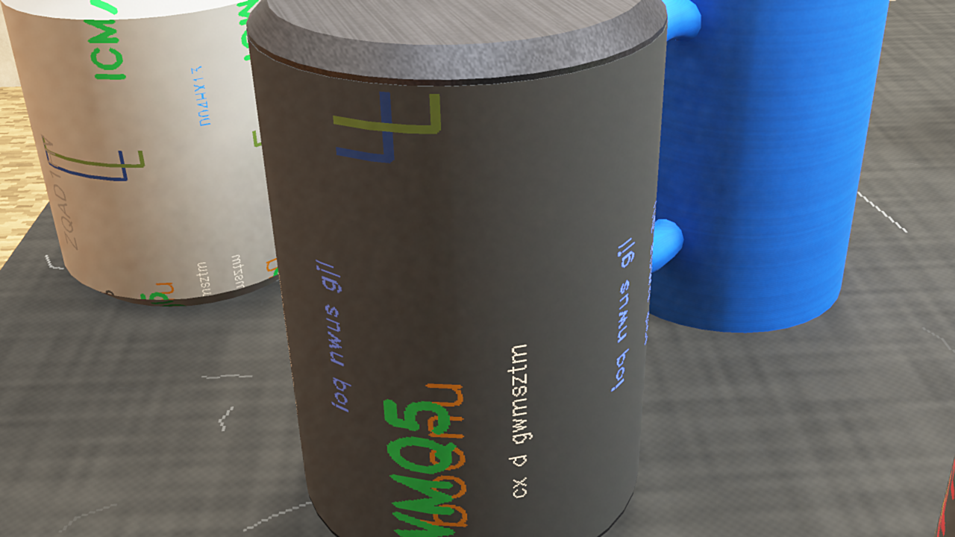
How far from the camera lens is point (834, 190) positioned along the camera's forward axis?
276 millimetres

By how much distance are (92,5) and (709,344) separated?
0.587ft

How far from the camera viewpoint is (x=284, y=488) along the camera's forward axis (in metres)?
0.239

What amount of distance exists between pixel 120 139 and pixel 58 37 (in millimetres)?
29

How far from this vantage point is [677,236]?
28.0 cm

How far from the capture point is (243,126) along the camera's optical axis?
0.285 m

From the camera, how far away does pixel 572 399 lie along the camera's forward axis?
194mm

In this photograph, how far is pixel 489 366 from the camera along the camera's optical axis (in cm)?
18.4

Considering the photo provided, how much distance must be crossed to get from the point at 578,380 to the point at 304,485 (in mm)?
79

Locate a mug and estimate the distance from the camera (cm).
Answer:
(760, 158), 26.4 cm

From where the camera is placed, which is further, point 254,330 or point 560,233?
point 254,330

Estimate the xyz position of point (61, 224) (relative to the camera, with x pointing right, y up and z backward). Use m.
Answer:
(-0.118, 0.012, -0.304)

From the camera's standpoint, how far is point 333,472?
210 mm

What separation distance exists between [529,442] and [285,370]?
0.104 m

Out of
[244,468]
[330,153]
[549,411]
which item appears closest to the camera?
[330,153]

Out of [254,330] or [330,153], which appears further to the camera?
[254,330]

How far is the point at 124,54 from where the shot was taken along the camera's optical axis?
0.869ft

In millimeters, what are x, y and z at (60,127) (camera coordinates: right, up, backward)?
(-109, 37, -281)
